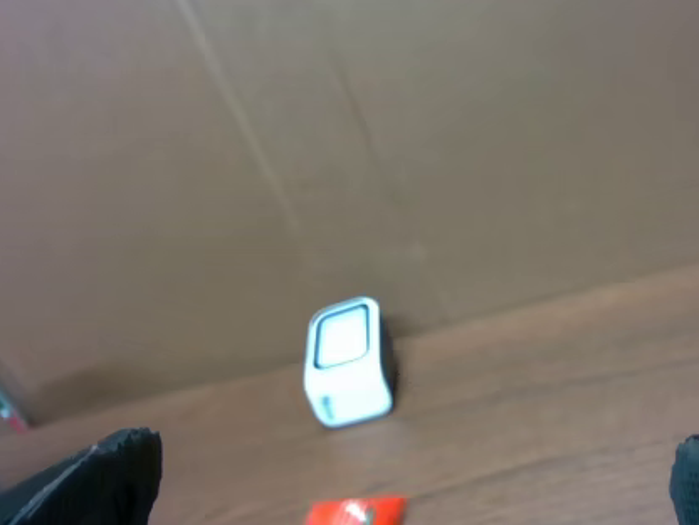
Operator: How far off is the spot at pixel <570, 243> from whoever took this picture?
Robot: 62.1 cm
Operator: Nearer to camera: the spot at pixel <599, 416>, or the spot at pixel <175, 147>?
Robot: The spot at pixel <599, 416>
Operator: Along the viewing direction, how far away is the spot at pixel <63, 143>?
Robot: 76.8 cm
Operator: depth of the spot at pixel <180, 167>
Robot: 72.9 cm
